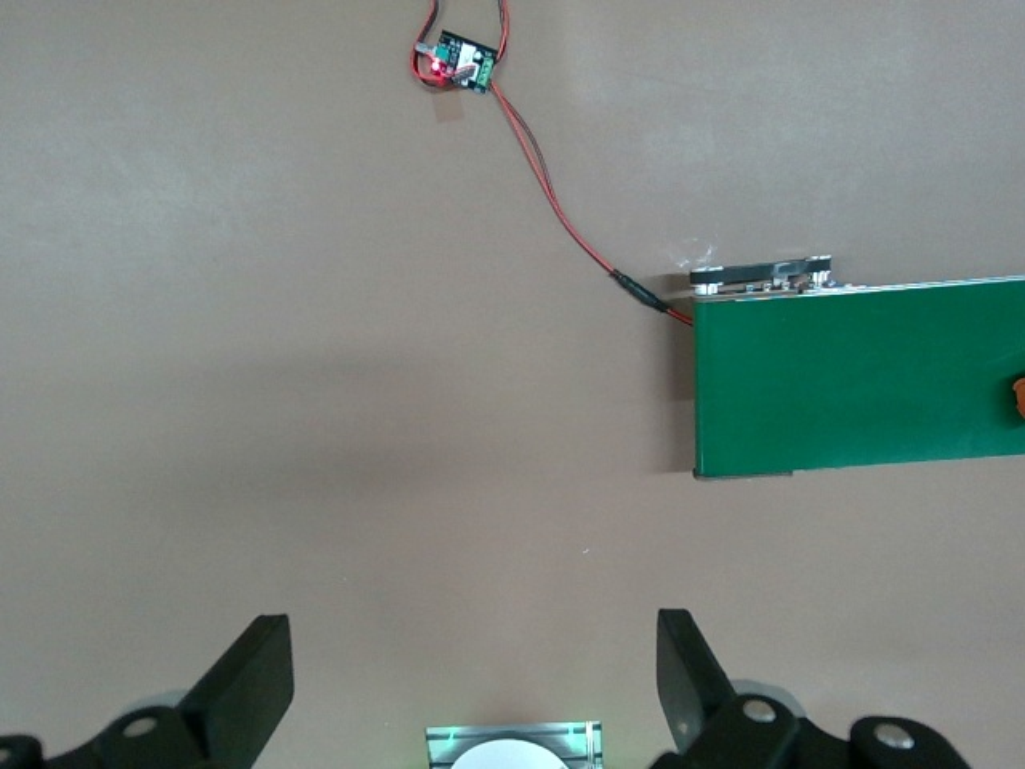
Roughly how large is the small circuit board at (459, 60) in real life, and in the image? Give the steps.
Real size ~ 4.8 cm
Opposite edges: (435, 51), (490, 73)
Size in pixels = sqrt((490 - 435)**2 + (73 - 51)**2) = 59 px
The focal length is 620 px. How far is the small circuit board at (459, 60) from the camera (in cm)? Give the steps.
Depth = focal length * real size / size in pixels = 620 * 4.8 / 59 = 50.4 cm
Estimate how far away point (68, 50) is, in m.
0.520
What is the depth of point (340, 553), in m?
0.635
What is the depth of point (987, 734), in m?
0.668
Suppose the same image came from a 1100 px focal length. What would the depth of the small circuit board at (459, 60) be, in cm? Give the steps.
Depth = focal length * real size / size in pixels = 1100 * 4.8 / 59 = 89.5 cm
